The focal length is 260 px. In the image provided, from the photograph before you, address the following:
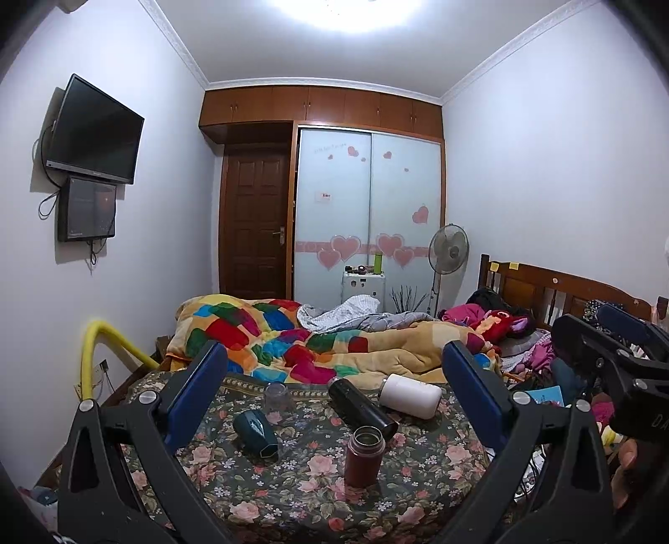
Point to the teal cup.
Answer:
[256, 433]

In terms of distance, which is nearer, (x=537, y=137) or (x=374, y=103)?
(x=537, y=137)

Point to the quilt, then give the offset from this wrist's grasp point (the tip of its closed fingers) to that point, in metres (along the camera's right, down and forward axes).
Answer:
(318, 347), offset (-0.068, 0.282, 0.885)

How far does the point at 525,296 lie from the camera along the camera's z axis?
124.2 cm

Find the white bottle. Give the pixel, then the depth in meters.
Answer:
[412,395], 0.498 meters

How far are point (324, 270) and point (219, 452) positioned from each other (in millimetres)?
2075

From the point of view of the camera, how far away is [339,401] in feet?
1.735

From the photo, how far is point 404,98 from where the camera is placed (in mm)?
2207

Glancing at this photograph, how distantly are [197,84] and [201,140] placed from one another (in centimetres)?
62.9

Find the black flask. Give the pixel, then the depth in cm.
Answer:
[361,408], 47.7 cm

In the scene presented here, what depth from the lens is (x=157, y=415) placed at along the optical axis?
2.48 inches

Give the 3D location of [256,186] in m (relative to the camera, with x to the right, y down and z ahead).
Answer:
(-0.911, -0.977, 2.795)

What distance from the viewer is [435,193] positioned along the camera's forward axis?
2.401 meters

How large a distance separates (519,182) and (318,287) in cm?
192.0

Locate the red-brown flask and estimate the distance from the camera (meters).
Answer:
(365, 455), 0.303 meters

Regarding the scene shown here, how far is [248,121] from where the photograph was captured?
82.32 inches

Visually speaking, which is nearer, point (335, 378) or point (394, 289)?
point (335, 378)

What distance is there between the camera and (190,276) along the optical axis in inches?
88.97

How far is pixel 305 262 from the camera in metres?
2.393

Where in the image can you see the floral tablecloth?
[435,469]

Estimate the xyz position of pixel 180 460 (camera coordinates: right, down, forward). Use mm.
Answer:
(-329, 403, 357)

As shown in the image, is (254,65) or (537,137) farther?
(254,65)

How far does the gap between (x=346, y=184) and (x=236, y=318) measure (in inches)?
68.03
